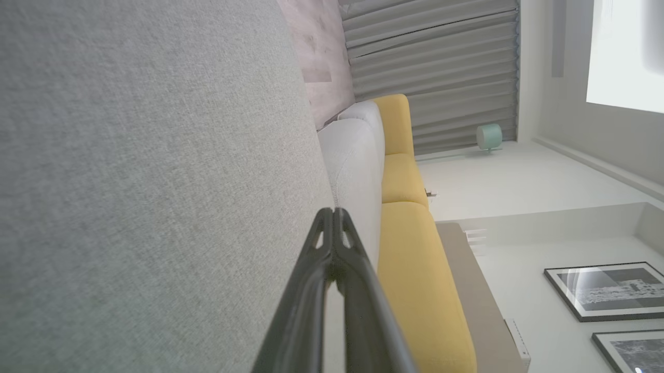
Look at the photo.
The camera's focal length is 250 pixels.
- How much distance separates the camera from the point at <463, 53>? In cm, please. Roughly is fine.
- About 302 centimetres from the camera.
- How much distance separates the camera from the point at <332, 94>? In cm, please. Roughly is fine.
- About 220 centimetres from the camera.
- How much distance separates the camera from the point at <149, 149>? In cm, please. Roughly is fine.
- About 13 centimetres from the camera.
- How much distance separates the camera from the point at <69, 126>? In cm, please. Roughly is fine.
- About 10 centimetres from the camera.
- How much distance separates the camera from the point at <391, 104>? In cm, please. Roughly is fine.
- About 266 centimetres from the camera.
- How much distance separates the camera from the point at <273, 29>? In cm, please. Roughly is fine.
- About 31 centimetres from the camera.
